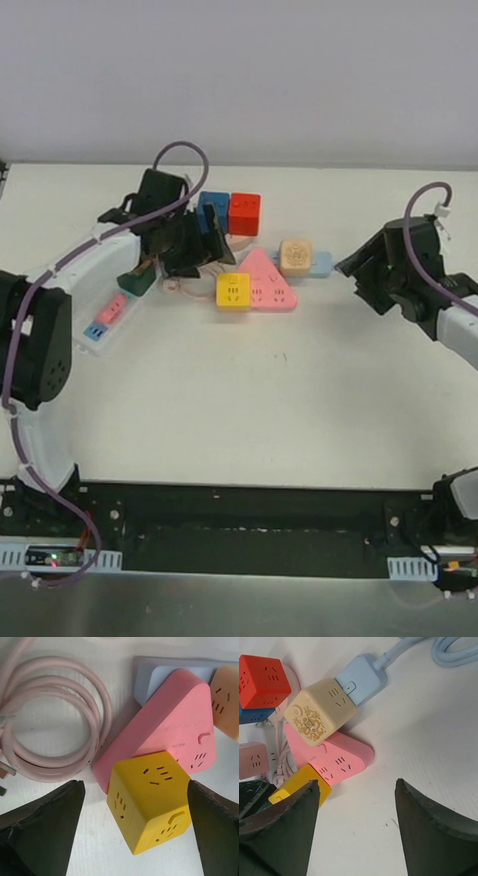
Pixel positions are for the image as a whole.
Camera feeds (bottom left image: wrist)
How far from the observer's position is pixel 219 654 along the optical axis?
25.4cm

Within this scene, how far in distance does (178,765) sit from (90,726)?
89mm

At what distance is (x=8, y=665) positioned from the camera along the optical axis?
0.17m

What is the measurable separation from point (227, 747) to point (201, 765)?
102mm

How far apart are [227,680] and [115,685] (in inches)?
4.17

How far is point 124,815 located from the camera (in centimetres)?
17.8

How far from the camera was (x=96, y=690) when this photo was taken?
8.09 inches

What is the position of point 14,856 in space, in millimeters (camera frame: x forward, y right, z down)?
(70, -33, 31)

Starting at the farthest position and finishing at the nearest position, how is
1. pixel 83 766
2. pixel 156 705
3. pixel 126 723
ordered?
1. pixel 126 723
2. pixel 83 766
3. pixel 156 705

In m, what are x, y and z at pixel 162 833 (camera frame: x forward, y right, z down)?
(0.173, 0.035, 0.063)

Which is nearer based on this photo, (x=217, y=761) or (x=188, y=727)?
(x=188, y=727)

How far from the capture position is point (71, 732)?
208mm

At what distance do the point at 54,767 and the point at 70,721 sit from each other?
0.05m

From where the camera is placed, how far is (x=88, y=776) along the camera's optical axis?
0.23 m

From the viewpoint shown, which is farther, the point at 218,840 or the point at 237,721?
the point at 237,721

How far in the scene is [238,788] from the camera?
36.3cm

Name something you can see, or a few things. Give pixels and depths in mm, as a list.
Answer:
- pink triangular block (166, 721): 183 mm
- yellow cube (148, 811): 153 mm

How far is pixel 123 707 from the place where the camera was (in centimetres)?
22.3
